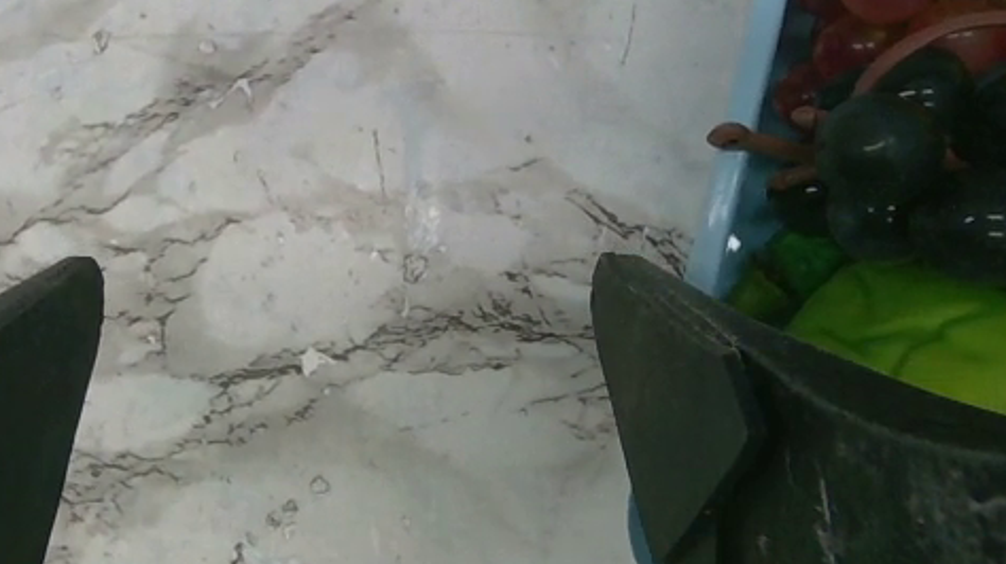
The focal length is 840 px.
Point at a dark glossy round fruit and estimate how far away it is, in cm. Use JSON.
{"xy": [877, 147], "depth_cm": 12.9}
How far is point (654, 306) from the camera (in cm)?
11.7
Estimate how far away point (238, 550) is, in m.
0.257
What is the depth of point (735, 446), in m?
0.092
